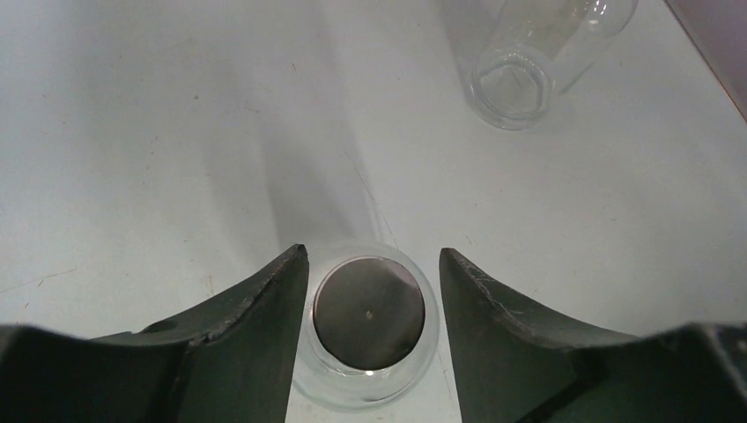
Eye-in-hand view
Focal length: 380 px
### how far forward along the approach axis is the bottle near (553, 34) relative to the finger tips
21.2 cm

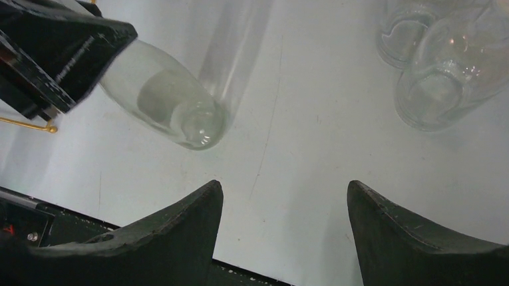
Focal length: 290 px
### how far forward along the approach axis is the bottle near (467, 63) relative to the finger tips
14.2 cm

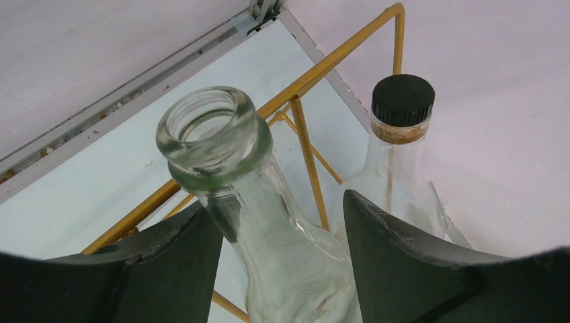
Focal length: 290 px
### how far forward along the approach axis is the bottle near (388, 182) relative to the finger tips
2.1 cm

